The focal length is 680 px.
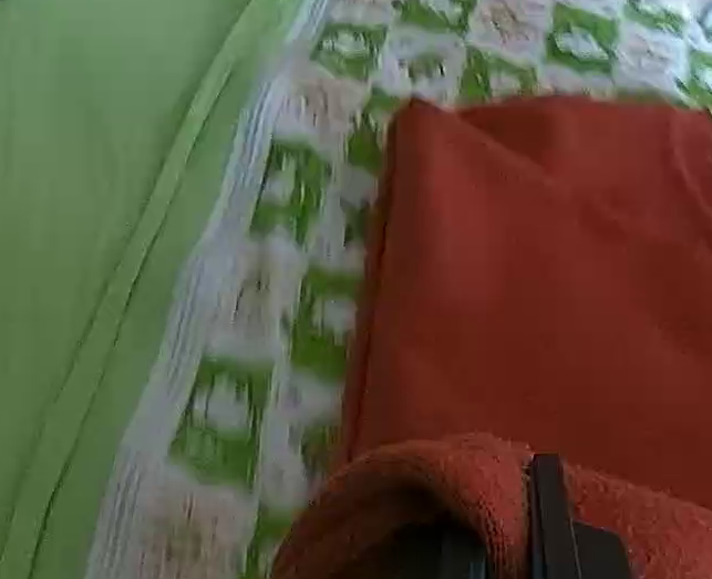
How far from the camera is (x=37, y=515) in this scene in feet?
0.673

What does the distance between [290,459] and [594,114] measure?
0.742ft

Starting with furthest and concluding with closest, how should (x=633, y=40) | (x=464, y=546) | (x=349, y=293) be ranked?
(x=633, y=40) > (x=349, y=293) > (x=464, y=546)

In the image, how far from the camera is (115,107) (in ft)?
0.997

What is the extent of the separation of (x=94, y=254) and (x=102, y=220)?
0.053 feet

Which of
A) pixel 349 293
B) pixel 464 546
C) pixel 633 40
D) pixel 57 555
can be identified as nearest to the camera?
pixel 464 546

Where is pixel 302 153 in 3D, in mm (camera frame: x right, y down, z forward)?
(-25, -61, 306)

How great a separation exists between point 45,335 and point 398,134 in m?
0.174

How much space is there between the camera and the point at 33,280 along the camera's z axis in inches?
9.86

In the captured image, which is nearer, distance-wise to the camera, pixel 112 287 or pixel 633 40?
pixel 112 287

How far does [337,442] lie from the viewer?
23.9cm

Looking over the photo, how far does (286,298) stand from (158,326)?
52 millimetres

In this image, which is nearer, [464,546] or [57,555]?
[464,546]

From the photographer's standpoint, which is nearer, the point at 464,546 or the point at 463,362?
the point at 464,546

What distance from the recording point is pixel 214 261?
27.3 cm

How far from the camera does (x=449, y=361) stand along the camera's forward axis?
0.826 ft

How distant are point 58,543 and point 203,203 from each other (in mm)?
148

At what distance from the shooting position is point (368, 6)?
355 mm

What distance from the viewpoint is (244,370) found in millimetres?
252

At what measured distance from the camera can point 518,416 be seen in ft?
0.800

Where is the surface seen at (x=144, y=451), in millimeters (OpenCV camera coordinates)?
(-77, 56, 231)

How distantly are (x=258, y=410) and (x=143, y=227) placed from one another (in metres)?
0.090

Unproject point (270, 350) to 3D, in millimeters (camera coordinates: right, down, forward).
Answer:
(-33, 23, 257)
